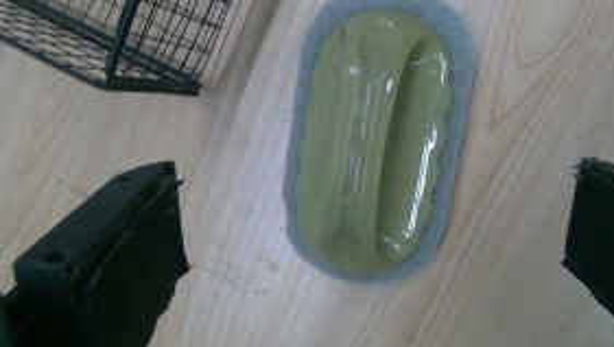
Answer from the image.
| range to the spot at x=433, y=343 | 24 cm |
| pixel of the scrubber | x=376, y=127 |
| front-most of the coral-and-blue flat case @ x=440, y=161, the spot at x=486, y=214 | Can't see any coral-and-blue flat case |
